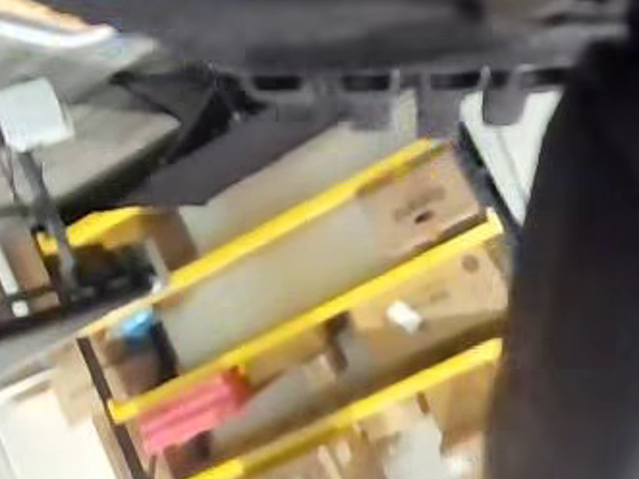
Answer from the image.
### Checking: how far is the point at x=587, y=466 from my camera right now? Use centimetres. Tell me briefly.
The point at x=587, y=466 sits 5.6 centimetres from the camera.

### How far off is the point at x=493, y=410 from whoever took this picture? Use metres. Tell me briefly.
The point at x=493, y=410 is at a depth of 0.077 metres.

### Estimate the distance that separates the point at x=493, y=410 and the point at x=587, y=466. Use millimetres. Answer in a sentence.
The segment joining the point at x=493, y=410 and the point at x=587, y=466 has a length of 21 millimetres.

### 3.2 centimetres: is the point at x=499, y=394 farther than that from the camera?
Yes

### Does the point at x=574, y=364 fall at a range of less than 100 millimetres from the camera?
Yes

